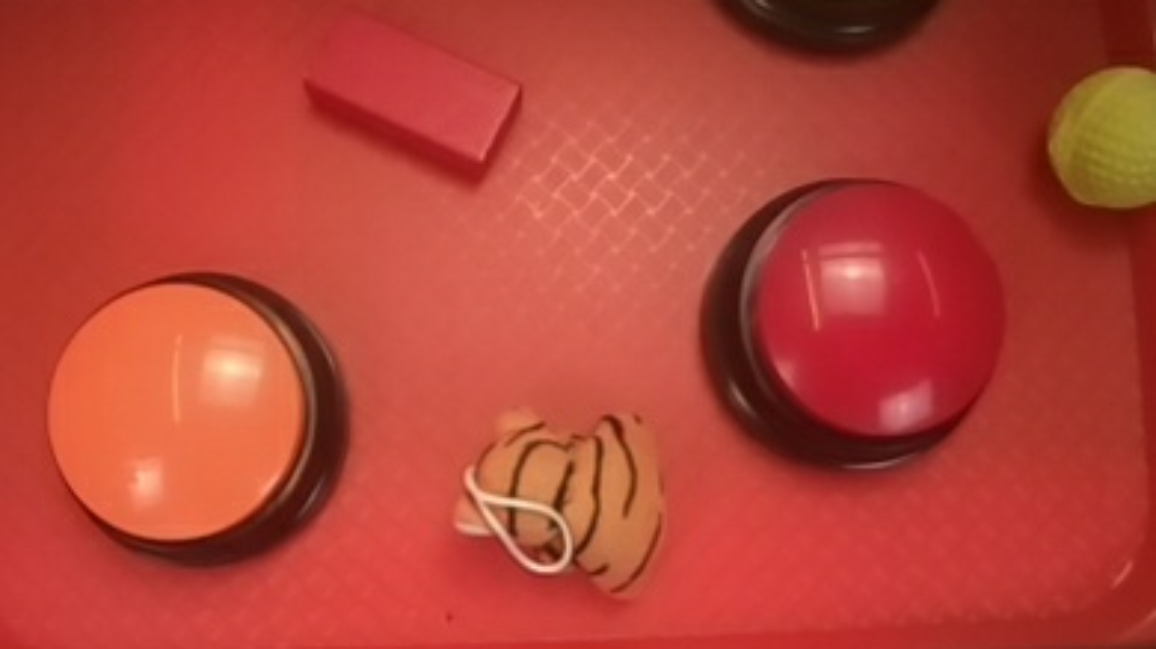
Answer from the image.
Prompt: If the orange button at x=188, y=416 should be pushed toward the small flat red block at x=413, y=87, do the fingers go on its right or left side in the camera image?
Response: Left

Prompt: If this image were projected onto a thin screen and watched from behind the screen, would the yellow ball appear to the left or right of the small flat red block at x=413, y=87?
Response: Left

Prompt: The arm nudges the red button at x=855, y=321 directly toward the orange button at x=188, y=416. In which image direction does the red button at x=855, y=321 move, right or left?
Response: Left

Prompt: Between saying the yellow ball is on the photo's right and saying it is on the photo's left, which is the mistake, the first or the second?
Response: The second

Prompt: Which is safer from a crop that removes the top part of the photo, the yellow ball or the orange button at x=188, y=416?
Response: The orange button

